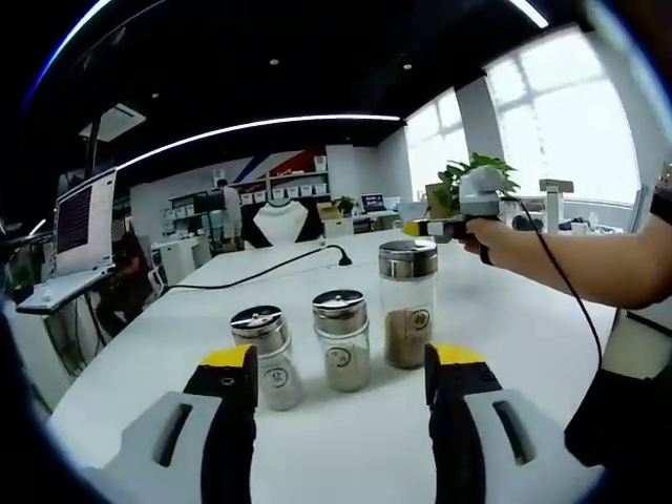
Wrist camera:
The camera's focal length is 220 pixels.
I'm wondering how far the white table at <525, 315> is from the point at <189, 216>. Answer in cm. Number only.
601.3

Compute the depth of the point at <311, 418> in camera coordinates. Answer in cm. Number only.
14.5

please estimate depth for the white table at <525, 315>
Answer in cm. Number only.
22.9

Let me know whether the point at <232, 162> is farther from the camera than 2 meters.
yes

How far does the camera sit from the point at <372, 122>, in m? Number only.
4.478

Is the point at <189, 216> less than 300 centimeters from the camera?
no

